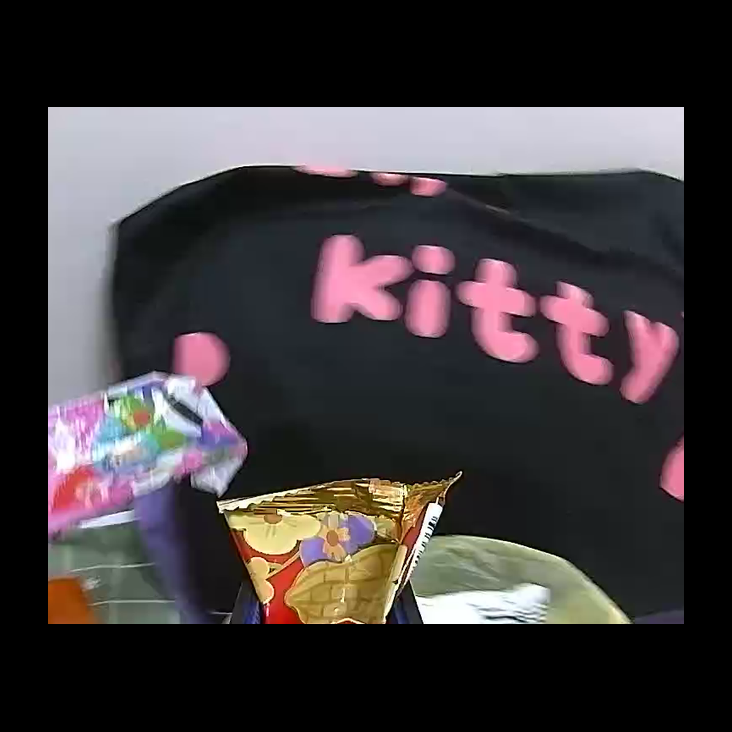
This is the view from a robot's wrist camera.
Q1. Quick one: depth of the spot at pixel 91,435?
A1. roughly 178mm

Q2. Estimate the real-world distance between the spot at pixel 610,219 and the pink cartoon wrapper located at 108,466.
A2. roughly 458mm

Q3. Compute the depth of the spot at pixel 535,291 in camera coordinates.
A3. roughly 358mm

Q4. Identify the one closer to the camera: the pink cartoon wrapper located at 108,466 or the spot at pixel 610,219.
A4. the pink cartoon wrapper located at 108,466

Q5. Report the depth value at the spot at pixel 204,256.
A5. roughly 347mm

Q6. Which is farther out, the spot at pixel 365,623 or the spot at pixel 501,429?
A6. the spot at pixel 501,429

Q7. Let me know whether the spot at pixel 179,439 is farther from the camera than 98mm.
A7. yes

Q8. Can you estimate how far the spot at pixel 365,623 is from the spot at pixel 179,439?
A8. roughly 118mm

